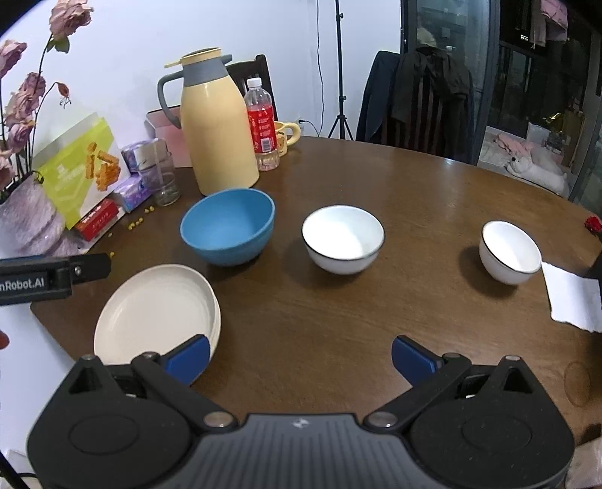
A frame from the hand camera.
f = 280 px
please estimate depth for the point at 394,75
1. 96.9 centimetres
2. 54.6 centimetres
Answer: 1
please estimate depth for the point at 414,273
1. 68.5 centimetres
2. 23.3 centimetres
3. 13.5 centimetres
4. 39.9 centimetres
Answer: 4
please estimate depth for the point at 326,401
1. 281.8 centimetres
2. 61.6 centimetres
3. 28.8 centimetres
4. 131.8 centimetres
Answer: 3
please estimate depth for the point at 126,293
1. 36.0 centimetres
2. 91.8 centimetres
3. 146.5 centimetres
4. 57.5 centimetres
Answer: 1
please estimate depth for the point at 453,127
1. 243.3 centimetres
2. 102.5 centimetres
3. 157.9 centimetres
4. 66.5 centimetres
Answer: 2
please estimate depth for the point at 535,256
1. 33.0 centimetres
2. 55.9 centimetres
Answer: 1
